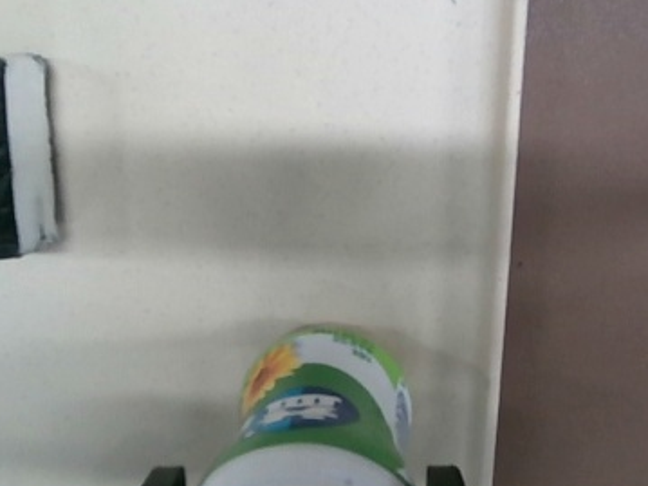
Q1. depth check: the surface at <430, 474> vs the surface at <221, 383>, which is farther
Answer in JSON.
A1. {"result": "surface at <221, 383>"}

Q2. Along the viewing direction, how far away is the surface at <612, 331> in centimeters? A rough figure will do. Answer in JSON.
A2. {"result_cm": 20}

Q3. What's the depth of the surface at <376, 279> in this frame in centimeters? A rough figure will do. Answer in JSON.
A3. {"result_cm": 21}

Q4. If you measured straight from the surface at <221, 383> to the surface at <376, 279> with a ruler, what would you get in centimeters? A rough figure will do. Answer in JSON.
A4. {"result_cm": 6}

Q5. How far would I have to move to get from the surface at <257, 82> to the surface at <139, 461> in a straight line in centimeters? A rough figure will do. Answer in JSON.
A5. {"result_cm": 13}

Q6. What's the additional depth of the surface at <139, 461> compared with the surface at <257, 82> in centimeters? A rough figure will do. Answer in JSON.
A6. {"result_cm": 4}

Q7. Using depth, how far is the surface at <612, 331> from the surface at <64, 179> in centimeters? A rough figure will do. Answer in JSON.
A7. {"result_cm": 17}

